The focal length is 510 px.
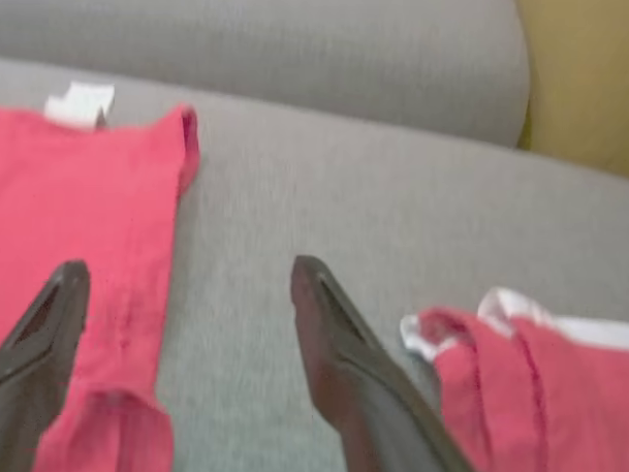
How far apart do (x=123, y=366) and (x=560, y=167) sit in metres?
0.293

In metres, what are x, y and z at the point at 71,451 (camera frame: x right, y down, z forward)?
(-0.073, 0.067, 0.143)

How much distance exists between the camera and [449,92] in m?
0.432

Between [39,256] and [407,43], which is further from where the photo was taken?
[407,43]

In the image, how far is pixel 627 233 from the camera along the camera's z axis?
1.027 feet

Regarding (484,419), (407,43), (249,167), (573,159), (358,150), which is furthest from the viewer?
(573,159)

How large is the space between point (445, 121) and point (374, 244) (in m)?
0.233

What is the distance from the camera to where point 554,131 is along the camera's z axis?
0.480 metres

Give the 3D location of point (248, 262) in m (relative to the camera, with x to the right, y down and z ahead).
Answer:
(-0.027, 0.011, 0.213)

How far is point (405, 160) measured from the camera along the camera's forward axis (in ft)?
0.983

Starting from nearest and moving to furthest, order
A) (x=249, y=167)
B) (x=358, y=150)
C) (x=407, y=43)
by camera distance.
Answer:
(x=249, y=167)
(x=358, y=150)
(x=407, y=43)

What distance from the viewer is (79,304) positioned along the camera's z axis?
9.1cm

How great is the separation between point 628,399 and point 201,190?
17.3 centimetres

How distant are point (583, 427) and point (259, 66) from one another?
31.7cm

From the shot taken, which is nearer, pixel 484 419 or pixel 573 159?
pixel 484 419

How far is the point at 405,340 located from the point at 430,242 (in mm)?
62

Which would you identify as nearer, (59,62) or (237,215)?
(237,215)

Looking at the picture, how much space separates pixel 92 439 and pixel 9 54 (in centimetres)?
35.5

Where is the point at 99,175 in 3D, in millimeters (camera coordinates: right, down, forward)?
(-94, -27, 212)

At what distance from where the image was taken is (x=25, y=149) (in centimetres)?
21.2

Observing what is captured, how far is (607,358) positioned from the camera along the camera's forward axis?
0.670ft

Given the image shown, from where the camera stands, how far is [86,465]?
0.471 feet

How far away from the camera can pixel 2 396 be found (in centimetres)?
6.6
